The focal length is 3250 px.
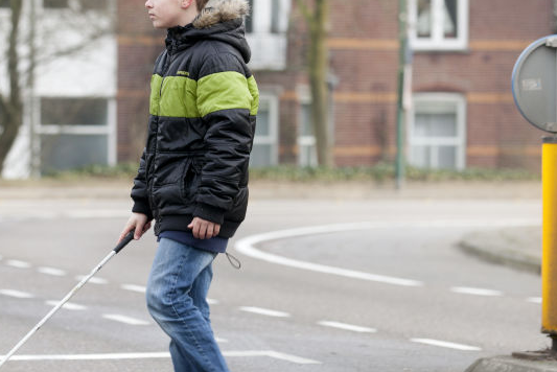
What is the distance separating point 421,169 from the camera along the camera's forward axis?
245 ft

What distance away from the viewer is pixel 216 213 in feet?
38.8

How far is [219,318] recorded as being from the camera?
909 inches

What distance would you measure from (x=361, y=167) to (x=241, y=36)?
63.5 meters

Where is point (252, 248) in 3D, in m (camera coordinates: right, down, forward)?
(-0.31, 0.74, 38.52)

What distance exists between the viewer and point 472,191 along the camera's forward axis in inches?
2753

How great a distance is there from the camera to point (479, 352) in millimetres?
19515

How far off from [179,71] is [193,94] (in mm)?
107

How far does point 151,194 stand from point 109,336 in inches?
319

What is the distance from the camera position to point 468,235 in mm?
41618

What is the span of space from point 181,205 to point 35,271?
19.3 metres

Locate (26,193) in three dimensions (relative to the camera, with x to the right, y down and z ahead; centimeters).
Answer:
(-489, 15, 6299)

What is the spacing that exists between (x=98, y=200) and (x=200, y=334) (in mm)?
50457

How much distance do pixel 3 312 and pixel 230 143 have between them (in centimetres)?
1154

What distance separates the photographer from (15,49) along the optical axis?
7018 centimetres

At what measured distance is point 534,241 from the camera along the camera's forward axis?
3887 centimetres

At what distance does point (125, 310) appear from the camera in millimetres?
23801

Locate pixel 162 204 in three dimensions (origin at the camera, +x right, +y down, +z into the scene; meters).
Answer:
(-0.43, 0.07, 12.14)
